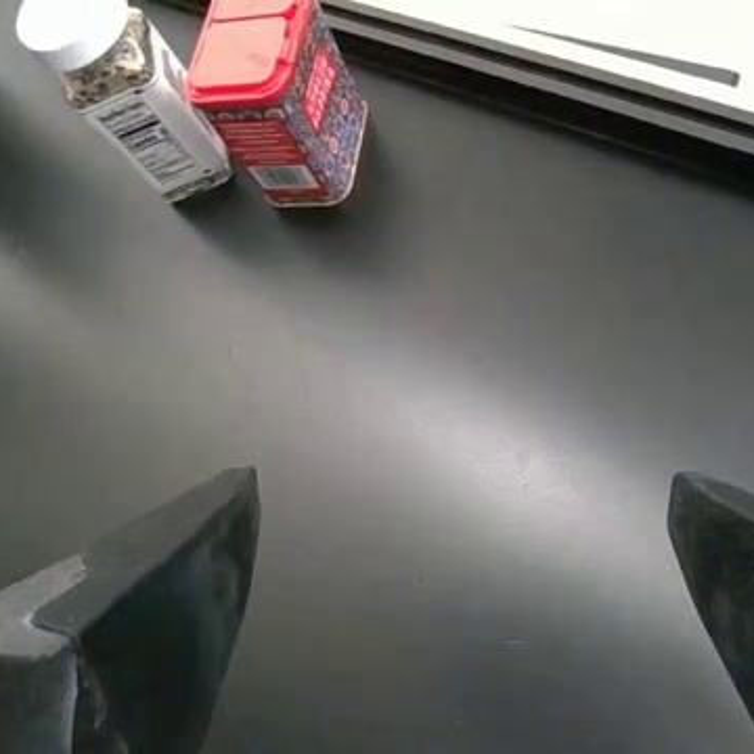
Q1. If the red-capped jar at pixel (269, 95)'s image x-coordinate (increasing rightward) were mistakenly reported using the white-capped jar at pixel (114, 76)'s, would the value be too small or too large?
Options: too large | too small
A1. too small

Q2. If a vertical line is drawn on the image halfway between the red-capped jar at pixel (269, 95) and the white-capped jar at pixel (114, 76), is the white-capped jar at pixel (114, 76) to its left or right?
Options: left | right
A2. left

